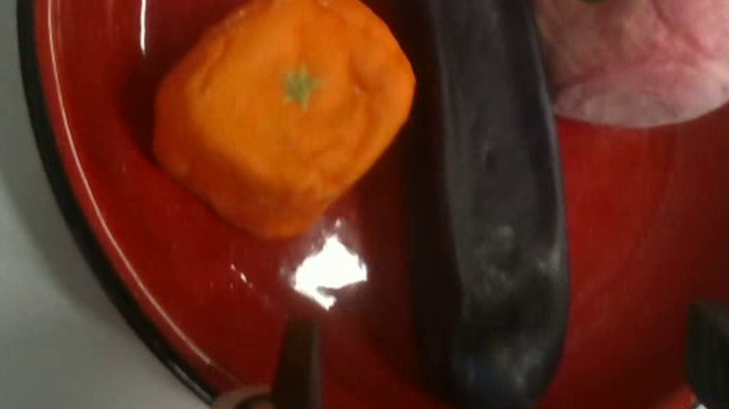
Which lies at a shorter distance from the camera: the long dark eggplant or the orange fruit?
The orange fruit
What's the distance to the pink peach from the camera position?
Roughly 21.6 centimetres
What's the length of the vector from the long dark eggplant @ (x=489, y=181) to the orange fruit @ (x=284, y=106)?
Roughly 6.3 centimetres
In the real world, how wide is the orange fruit?
Roughly 6.3 centimetres
